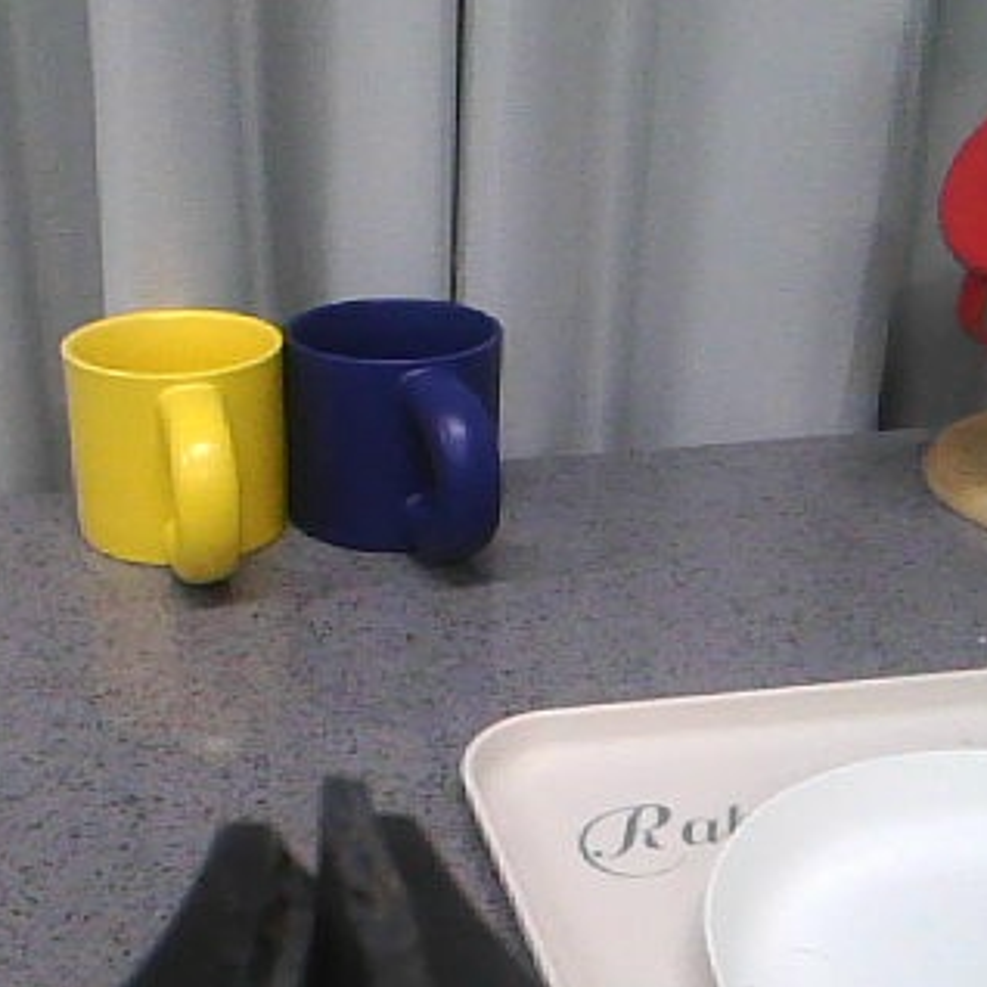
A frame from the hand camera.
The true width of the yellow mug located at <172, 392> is 8 cm.
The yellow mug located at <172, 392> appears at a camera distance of 57 cm.
